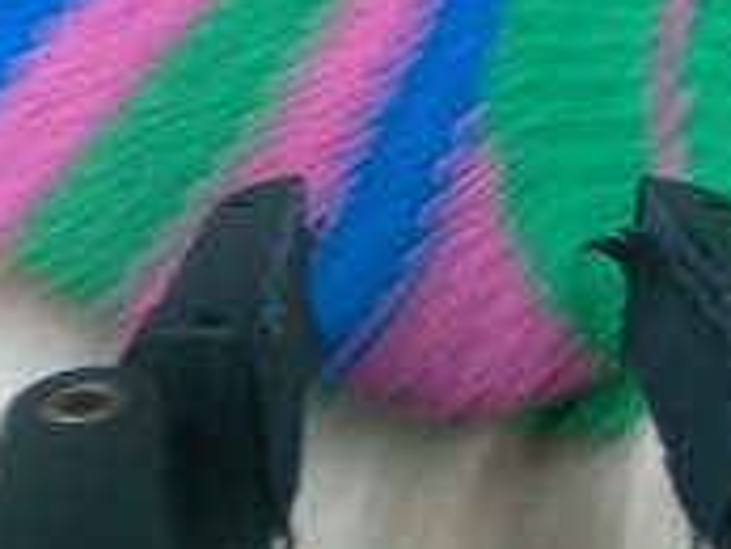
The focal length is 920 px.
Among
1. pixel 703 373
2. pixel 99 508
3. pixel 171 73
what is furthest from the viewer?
pixel 171 73

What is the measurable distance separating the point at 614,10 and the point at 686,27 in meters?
0.011

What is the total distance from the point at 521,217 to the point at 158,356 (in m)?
0.059

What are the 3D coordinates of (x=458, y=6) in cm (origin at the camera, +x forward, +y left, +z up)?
(13.7, -1.4, 4.0)

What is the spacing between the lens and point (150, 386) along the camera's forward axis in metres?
0.073

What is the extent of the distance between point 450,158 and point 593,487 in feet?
0.152

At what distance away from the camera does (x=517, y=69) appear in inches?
5.13

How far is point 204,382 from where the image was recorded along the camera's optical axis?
75mm

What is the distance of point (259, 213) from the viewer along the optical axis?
0.093m

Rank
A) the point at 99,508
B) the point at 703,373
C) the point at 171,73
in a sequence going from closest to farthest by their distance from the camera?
the point at 99,508 < the point at 703,373 < the point at 171,73

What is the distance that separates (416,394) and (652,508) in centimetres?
3.4

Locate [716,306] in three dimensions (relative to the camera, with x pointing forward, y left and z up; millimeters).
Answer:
(80, -31, -3)

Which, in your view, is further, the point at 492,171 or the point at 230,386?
the point at 492,171

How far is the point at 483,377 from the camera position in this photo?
10.7 centimetres

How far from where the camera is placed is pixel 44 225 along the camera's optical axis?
0.391 ft

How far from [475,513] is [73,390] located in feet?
0.205

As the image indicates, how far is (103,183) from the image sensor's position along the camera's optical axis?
124mm

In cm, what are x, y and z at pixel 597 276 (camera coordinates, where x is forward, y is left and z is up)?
(11.3, -2.9, 0.0)

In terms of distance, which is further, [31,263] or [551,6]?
[551,6]

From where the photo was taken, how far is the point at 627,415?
10.7 centimetres

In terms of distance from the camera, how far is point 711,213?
0.088m

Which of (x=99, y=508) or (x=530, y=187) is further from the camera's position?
(x=530, y=187)

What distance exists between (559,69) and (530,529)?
6.4 cm
